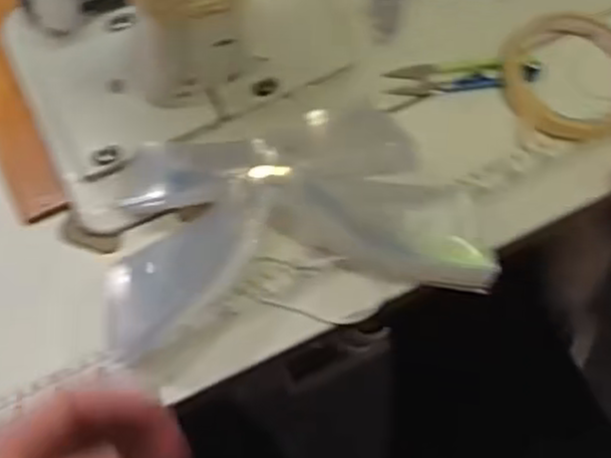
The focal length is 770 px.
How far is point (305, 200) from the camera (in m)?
0.460
